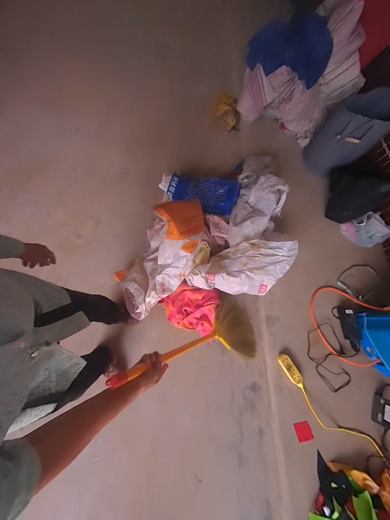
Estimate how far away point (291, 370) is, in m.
0.960
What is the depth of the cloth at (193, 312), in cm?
108.0
